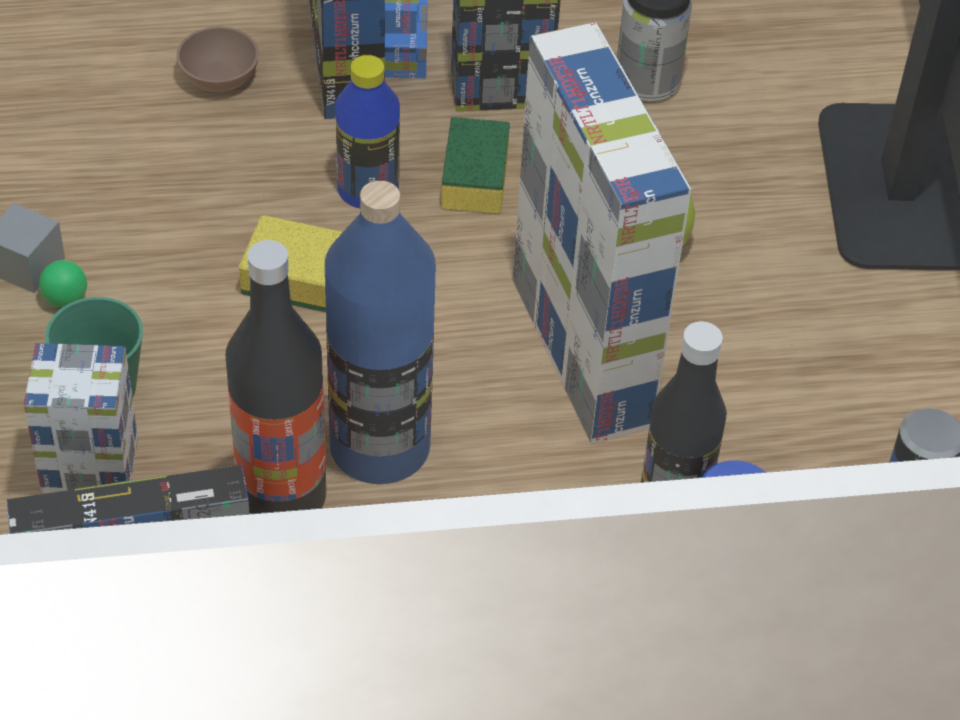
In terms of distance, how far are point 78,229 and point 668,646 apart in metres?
0.944

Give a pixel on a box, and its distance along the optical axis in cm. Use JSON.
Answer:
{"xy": [80, 416], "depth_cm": 173.0}

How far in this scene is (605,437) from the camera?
1872 mm

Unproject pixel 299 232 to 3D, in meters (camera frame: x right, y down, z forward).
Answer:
(-0.166, -0.117, 1.968)

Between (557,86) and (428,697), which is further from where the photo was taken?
(557,86)

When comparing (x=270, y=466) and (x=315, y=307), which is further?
(x=315, y=307)

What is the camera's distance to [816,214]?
2.061 m

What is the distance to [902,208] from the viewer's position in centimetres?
205.6

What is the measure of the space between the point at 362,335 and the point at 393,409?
0.096 meters

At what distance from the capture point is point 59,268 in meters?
1.924

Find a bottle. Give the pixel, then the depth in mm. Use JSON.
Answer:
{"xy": [380, 341], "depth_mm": 1690}

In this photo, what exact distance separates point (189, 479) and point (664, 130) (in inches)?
26.36

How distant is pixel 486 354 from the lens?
6.343 ft

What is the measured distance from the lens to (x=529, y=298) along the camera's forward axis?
6.399ft

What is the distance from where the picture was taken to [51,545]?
1124 millimetres

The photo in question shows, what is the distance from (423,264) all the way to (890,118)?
2.209 feet

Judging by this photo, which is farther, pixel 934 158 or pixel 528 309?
pixel 934 158

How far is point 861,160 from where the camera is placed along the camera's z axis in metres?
2.096

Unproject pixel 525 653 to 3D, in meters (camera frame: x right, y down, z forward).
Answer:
(0.027, 0.171, 1.247)
